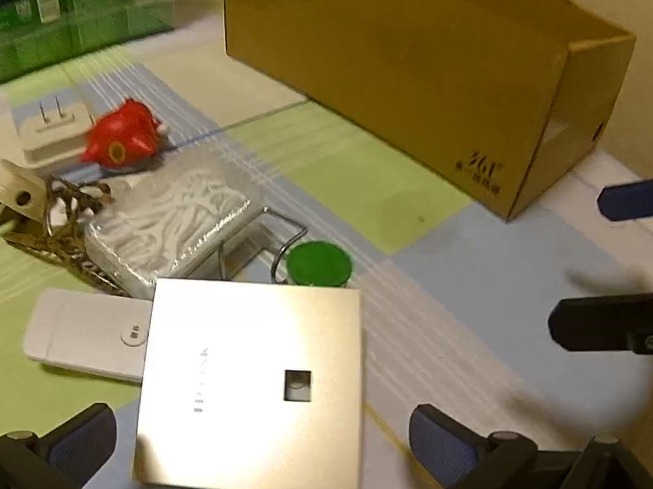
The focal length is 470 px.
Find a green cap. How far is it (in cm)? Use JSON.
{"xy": [322, 263], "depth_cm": 21.1}
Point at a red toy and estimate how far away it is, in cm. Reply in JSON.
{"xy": [127, 133], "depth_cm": 28.3}
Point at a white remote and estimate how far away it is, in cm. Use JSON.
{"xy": [82, 331], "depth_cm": 20.0}
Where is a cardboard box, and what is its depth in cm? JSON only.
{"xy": [467, 66], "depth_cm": 24.3}
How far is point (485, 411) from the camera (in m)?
0.196
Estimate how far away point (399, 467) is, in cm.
18.0
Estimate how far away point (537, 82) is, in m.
0.211
